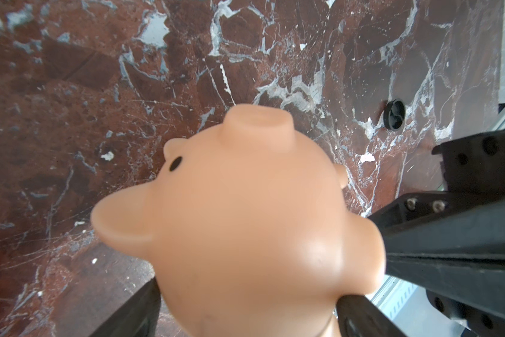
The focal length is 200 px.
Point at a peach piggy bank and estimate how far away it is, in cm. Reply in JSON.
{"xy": [250, 234], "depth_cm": 6.6}
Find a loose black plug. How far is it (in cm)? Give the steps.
Position in the image: (394, 115)
Edges: (389, 129), (399, 99)
Span in the image = sqrt((399 - 389)^2 + (129 - 99)^2) = 32 px
Real span: about 3.9 cm
Distance from the camera = focal length * real span / span in the image = 200 * 3.9 / 32 = 24.4 cm
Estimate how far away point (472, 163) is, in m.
0.10
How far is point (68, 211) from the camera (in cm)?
12.1
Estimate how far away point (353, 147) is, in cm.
23.1
